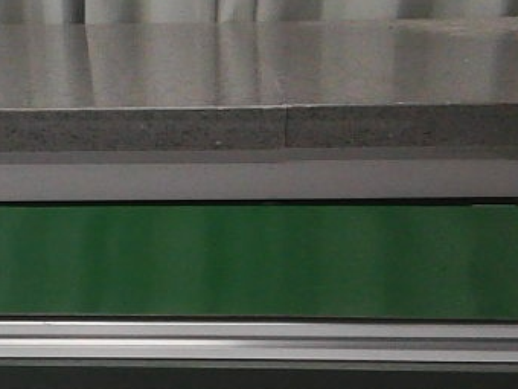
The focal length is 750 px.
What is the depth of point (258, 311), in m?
0.357
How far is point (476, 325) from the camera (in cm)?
35.3
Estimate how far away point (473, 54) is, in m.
1.237
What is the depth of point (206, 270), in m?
0.403
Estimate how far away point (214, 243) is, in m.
0.438
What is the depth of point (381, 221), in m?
0.456
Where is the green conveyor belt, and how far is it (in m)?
(355, 263), 0.404 m
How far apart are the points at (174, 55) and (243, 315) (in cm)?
96.6
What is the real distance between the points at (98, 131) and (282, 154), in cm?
16.6
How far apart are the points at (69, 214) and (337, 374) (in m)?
0.193
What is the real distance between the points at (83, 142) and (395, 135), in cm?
27.2
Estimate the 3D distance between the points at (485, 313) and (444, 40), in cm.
106.1
